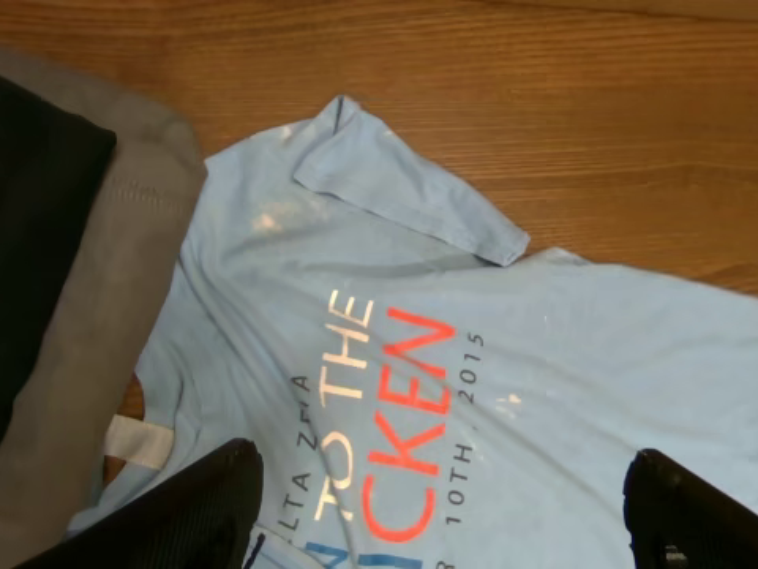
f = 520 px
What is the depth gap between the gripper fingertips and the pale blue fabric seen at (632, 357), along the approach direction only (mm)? Roughly 315 mm.
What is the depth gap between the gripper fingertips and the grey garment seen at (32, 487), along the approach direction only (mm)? Roughly 129 mm.
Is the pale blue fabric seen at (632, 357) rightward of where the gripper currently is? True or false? True
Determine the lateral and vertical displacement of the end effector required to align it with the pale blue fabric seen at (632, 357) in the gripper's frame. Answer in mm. Move the gripper 167 mm to the right and 189 mm down.
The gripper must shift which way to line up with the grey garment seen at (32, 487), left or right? Left for the grey garment seen at (32, 487).
